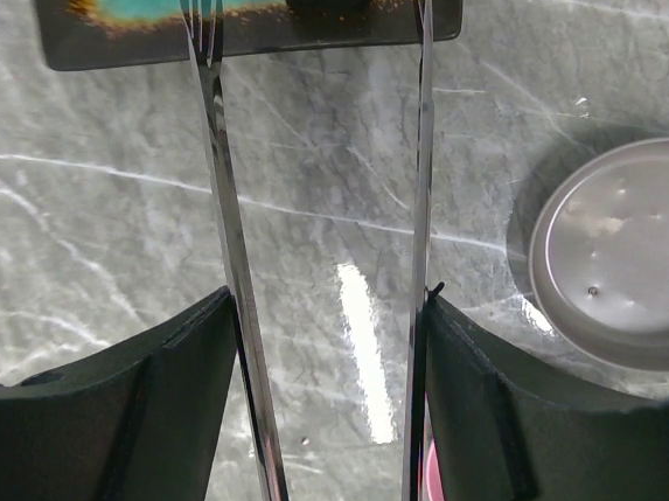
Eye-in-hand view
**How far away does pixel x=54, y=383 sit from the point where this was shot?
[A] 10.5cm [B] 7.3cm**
[B] 7.3cm

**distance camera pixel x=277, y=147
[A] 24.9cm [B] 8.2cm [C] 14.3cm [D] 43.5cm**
[A] 24.9cm

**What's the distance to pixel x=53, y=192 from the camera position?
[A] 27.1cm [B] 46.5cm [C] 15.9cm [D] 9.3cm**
[A] 27.1cm

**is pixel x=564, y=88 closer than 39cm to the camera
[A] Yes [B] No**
[A] Yes

